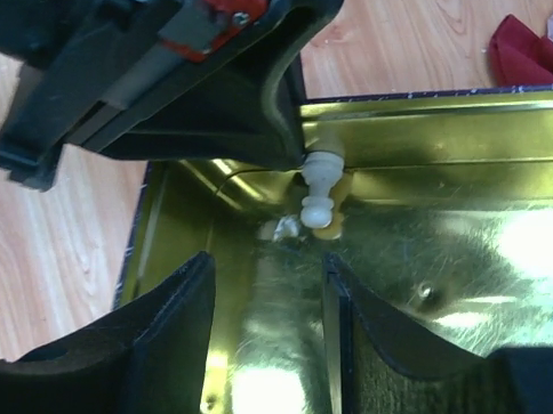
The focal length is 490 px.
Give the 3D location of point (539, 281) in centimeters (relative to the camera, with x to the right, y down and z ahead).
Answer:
(8.8, 2.5, 16.1)

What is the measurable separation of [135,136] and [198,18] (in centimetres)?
8.8

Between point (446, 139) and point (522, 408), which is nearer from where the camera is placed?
point (522, 408)

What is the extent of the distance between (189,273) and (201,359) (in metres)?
0.021

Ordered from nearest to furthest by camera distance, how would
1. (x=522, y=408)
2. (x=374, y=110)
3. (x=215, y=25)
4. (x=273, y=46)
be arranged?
(x=522, y=408), (x=215, y=25), (x=273, y=46), (x=374, y=110)

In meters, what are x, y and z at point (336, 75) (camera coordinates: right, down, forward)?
(0.043, -0.094, 0.349)

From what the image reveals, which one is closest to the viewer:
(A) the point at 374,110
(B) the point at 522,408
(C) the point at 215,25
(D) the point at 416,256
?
(B) the point at 522,408

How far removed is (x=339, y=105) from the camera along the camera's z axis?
15.6cm

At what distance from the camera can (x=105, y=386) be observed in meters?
0.059

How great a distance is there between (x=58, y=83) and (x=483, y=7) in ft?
1.178

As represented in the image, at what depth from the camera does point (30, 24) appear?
92mm

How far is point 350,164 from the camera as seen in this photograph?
18.9 cm

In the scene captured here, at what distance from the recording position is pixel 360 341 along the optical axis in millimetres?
81

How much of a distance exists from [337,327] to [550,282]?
0.331 ft

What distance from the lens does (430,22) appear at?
0.358 meters

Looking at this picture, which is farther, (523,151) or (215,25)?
(523,151)

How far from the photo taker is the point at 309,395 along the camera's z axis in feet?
0.568

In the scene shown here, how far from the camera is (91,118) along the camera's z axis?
0.404ft

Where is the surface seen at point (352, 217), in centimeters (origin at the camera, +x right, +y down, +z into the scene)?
(3.0, 0.4, 19.0)

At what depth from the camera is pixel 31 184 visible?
5.06 inches

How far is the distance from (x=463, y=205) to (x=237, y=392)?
10.8 centimetres

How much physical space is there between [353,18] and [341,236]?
224mm

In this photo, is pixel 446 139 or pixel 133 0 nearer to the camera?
pixel 133 0
